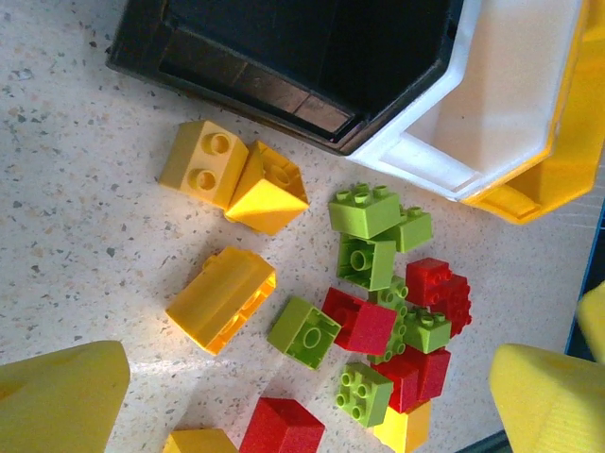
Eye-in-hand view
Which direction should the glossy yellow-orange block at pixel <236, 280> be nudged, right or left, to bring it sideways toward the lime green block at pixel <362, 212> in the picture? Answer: right
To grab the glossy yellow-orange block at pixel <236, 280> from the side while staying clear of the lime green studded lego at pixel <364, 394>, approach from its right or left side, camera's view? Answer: left
